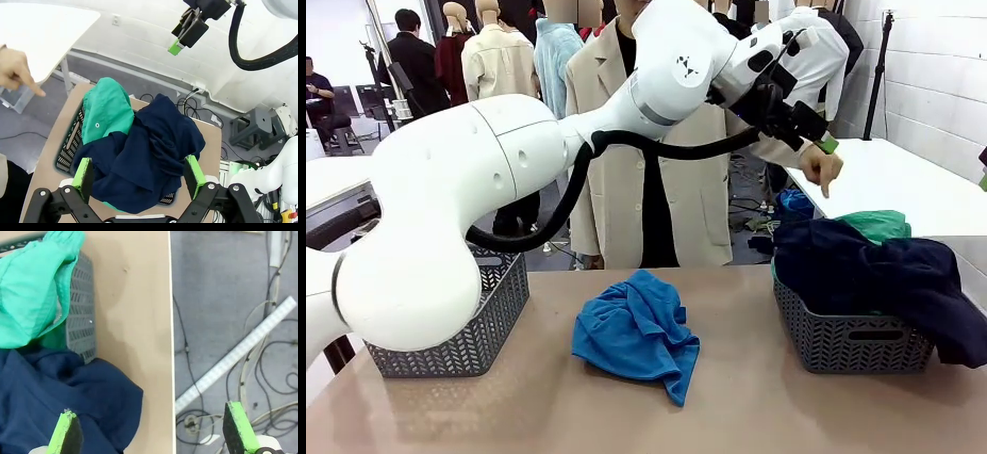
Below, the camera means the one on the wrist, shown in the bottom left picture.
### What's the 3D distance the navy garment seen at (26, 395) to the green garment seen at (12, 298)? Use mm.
Around 103 millimeters

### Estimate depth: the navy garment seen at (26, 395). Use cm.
Around 23.8 centimeters

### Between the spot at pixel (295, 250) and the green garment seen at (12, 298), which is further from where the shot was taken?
The spot at pixel (295, 250)

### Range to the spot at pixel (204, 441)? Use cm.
Around 136.0 centimeters

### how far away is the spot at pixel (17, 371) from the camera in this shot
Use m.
Around 0.244 meters

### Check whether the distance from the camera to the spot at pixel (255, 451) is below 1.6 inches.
No

